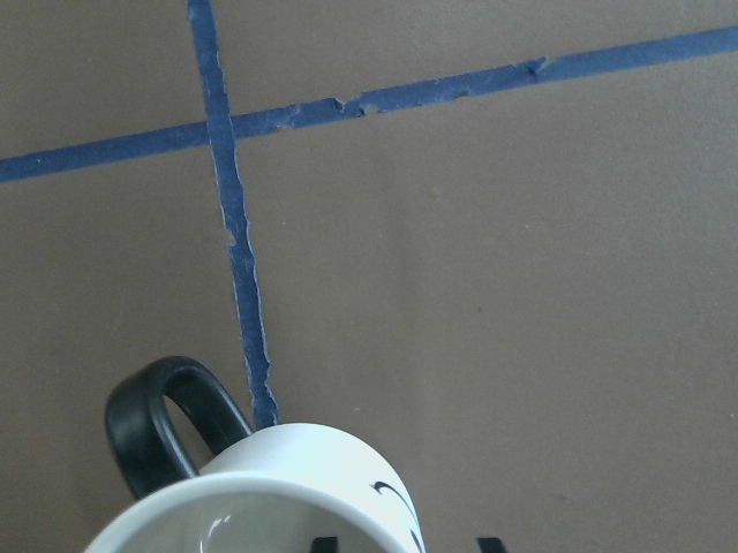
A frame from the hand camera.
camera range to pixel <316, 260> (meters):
0.211
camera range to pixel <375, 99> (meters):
0.214
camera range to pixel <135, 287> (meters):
0.212
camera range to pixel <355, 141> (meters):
0.214
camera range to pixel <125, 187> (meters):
0.215
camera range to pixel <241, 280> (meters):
0.212
